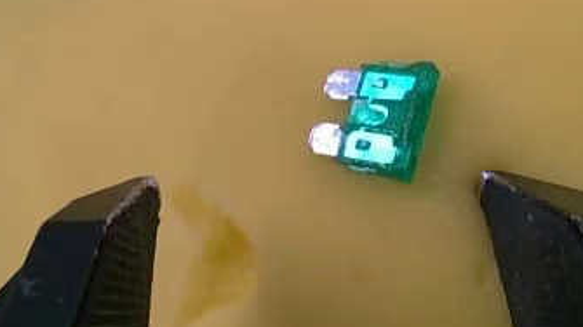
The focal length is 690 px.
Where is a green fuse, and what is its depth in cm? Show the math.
Pixel: (380, 138)
Endpoints: (358, 170), (386, 62)
Size in the image = sqrt((386 - 358)^2 + (170 - 62)^2) = 112 px
True size ≈ 1.8 cm
Distance from the camera = focal length * true size / size in the image = 690 * 1.8 / 112 = 11.1 cm
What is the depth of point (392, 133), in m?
0.104
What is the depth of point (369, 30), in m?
0.117
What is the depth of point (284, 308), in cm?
10.7
